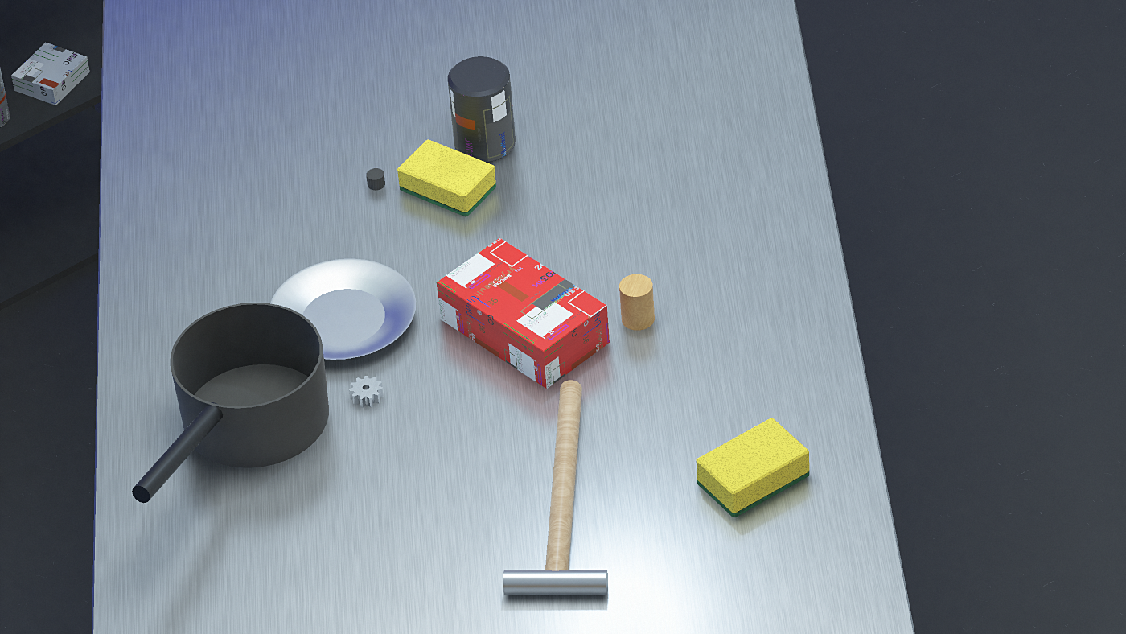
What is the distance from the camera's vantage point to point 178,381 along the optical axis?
436.2cm

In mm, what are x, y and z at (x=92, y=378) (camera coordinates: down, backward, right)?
(91, -5858, -697)

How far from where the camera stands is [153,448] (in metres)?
4.424

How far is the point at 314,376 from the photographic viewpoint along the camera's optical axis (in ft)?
14.314

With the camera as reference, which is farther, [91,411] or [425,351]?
[91,411]

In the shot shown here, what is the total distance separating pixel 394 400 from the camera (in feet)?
14.623

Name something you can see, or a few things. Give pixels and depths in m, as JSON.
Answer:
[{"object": "plate", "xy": [351, 304], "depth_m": 4.572}, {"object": "hammer", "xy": [560, 516], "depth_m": 4.272}]

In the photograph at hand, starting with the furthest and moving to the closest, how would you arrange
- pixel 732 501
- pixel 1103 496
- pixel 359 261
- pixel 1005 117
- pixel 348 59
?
pixel 1005 117
pixel 1103 496
pixel 348 59
pixel 359 261
pixel 732 501

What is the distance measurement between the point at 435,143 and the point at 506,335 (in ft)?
1.189

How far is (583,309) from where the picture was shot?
4.461m

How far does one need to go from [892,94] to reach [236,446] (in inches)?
83.08

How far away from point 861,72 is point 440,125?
1.598 meters

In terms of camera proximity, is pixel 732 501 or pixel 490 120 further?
pixel 490 120

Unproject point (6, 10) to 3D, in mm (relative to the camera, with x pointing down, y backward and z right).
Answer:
(-467, -6032, -848)

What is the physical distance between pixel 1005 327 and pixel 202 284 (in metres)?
1.611

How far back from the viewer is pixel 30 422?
579.7 cm

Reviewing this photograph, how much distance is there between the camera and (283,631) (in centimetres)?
420.8

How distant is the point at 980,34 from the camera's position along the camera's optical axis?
6319 millimetres
